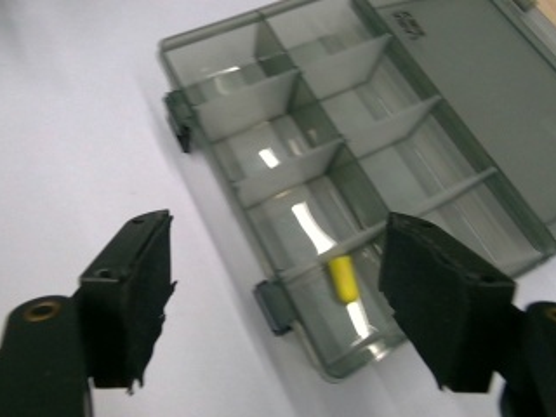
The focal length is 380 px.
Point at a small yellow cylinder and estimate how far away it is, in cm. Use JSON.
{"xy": [341, 264], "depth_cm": 20.1}
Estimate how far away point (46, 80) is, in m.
0.253
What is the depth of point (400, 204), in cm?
22.6
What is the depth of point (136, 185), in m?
0.227
